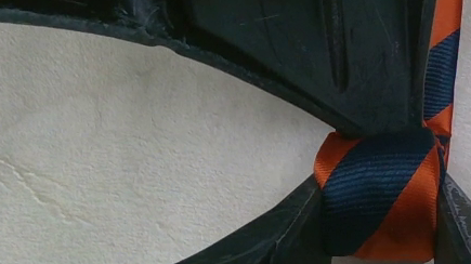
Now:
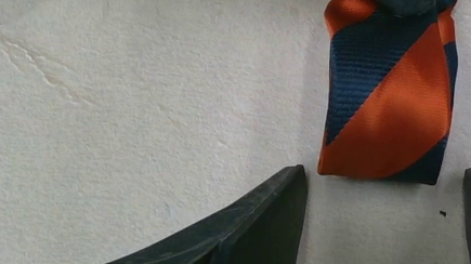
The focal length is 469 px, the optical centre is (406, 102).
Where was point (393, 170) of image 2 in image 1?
moved
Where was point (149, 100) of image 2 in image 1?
[148, 217]
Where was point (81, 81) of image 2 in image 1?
[75, 199]
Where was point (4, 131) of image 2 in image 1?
out of view
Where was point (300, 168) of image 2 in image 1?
moved
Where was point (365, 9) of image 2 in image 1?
moved
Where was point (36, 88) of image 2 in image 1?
[26, 207]
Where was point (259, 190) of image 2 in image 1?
on the gripper
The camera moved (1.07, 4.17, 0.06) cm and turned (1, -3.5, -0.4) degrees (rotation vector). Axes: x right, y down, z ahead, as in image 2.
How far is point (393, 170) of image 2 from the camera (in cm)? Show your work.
In image 1: it moved, so can't triangulate
Depth by eye ≈ 12.9 cm
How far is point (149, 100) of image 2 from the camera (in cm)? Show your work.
In image 1: (148, 217)
Lens distortion: small
Corrected for the turn = (148, 217) rotated by (-1, 3.5, 0.4) degrees = (182, 220)
Shift in y = 220 - 100 = 120 px
Pixels from centre = 220 - 102 = 118 px
Depth = (focal length * move down - pixels from centre * move ahead) / shift = (469 * 4.17 - 118 * 0.06) / 120 = (1955.73 - 7.08) / 120 = 1948.65 / 120 = 16.2 cm
